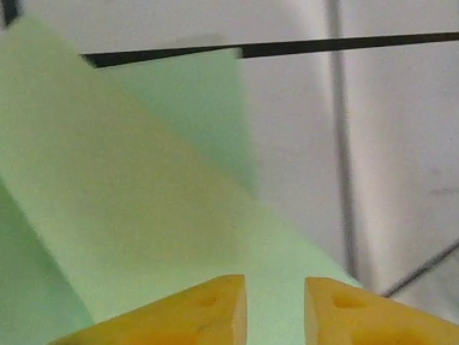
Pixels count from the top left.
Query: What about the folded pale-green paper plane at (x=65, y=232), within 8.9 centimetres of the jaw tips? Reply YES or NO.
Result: YES
